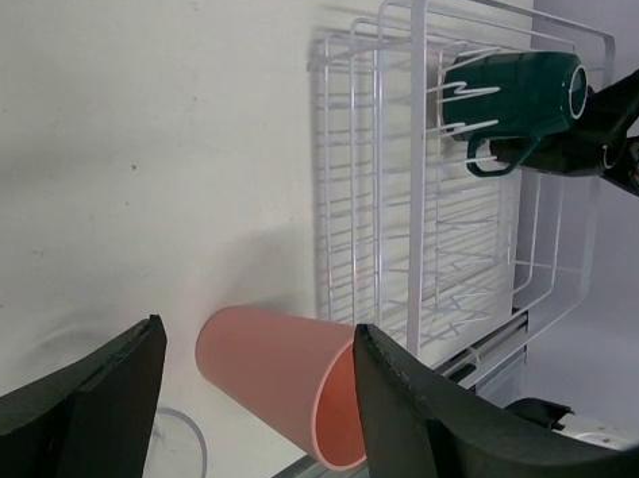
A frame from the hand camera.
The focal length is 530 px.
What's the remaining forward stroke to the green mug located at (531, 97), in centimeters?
33.6
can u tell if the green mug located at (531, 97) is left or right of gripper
right
